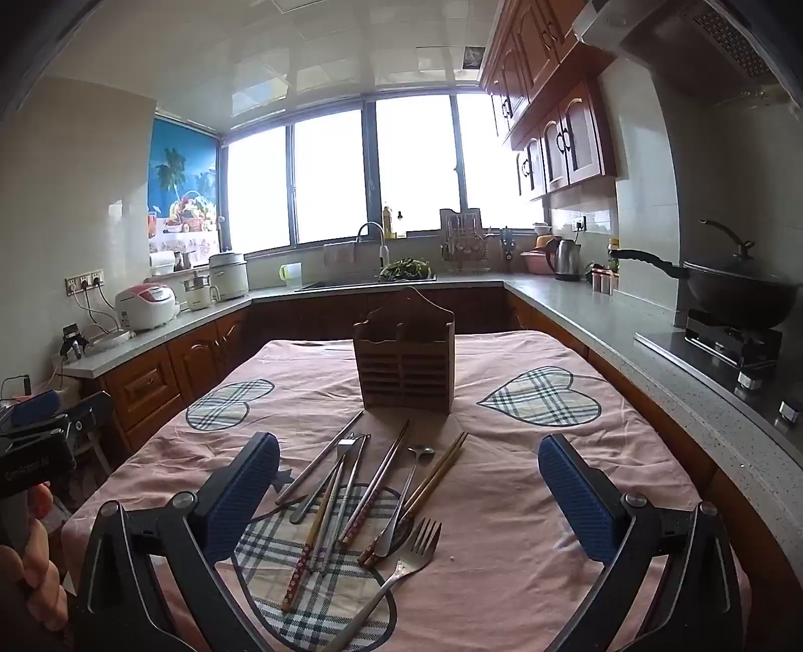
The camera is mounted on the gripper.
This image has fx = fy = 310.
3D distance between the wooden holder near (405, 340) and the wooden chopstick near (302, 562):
32.8 cm
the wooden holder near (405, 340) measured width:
15.1 cm
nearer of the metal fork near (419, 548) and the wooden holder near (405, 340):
The metal fork
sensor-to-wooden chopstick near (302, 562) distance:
21.7 cm
